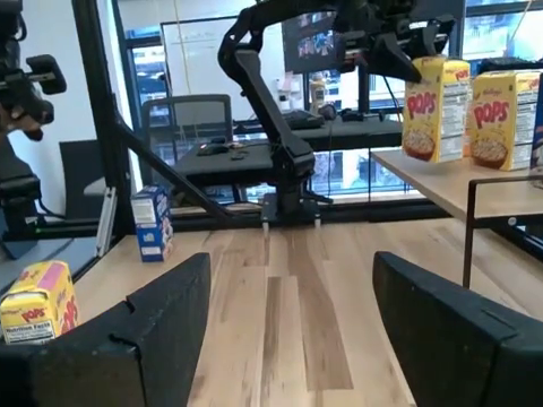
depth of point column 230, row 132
~74 in.
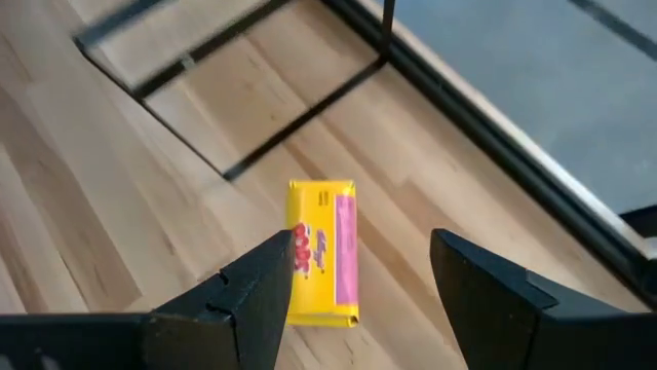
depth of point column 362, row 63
~14 in.
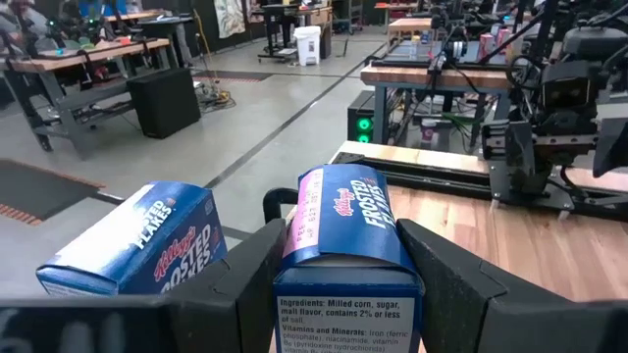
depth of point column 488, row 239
~20 in.
